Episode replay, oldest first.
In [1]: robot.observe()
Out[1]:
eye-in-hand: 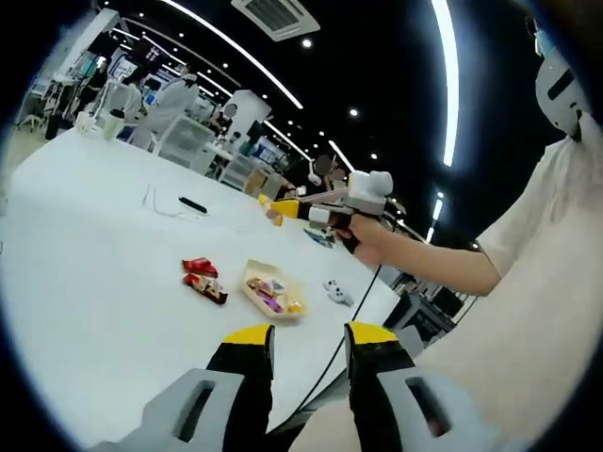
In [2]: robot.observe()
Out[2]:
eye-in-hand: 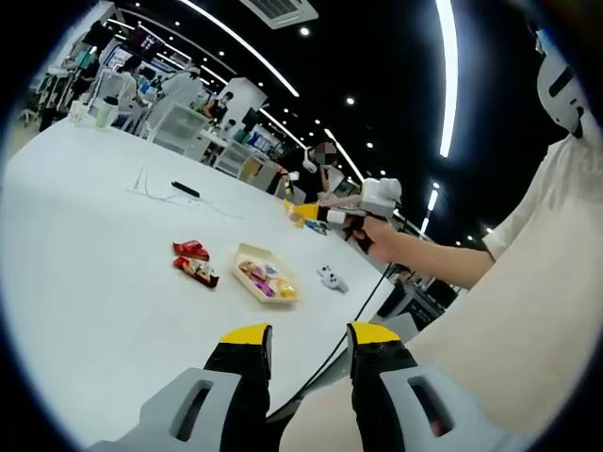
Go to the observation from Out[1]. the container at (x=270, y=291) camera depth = 18.8 in.
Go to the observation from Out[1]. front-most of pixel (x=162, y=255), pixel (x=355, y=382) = Pixel (x=355, y=382).
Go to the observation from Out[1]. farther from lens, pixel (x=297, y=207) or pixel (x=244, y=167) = Pixel (x=244, y=167).
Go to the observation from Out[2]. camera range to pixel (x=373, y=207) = 13.6 in.
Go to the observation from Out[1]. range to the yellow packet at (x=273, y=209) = 13.0 in.
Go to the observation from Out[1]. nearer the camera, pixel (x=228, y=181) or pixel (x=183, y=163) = Pixel (x=183, y=163).
